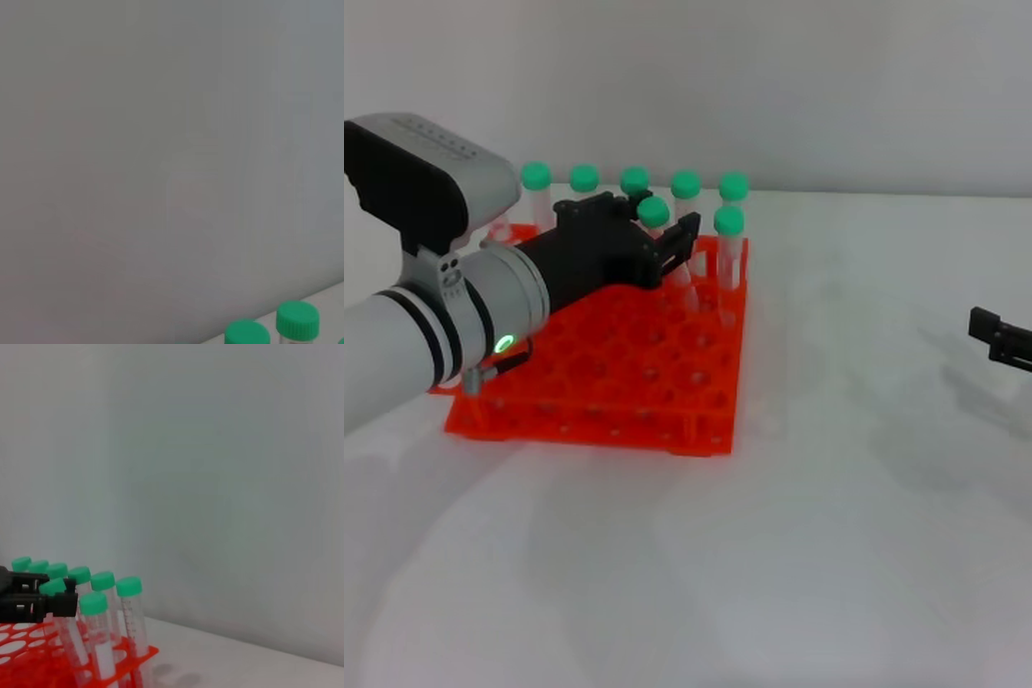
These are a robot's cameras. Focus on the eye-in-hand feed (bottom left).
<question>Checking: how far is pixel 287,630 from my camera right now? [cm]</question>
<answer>46.3 centimetres</answer>
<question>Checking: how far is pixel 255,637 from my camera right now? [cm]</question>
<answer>49.3 centimetres</answer>
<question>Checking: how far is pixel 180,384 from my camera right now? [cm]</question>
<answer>46.9 centimetres</answer>
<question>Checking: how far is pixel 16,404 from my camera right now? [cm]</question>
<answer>66.3 centimetres</answer>
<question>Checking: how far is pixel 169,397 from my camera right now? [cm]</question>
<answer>48.2 centimetres</answer>
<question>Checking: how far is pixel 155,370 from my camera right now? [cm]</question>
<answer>48.5 centimetres</answer>
